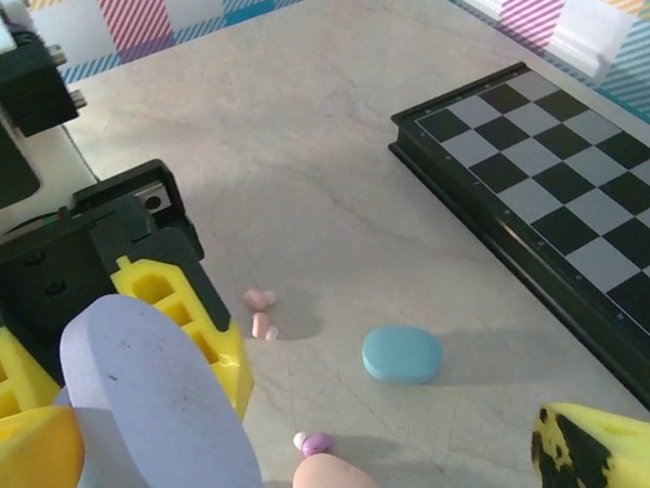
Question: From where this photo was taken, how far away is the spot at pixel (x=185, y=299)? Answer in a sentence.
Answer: The distance between the lens and the spot at pixel (x=185, y=299) is 143 mm.

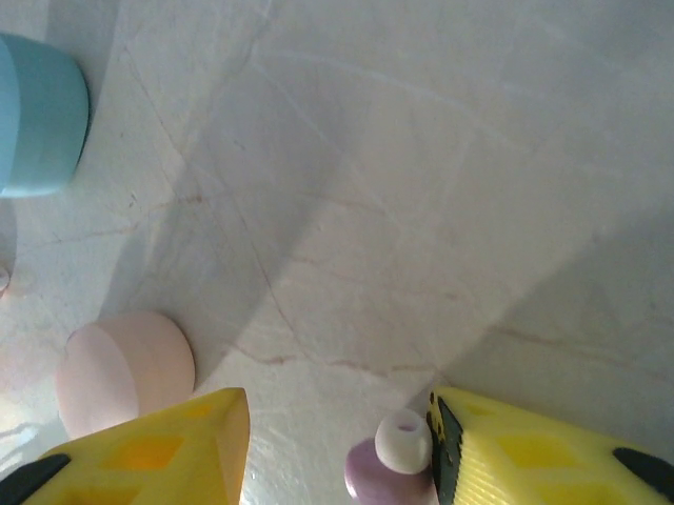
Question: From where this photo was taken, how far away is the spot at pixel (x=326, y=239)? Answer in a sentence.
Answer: The distance between the lens and the spot at pixel (x=326, y=239) is 103 mm.

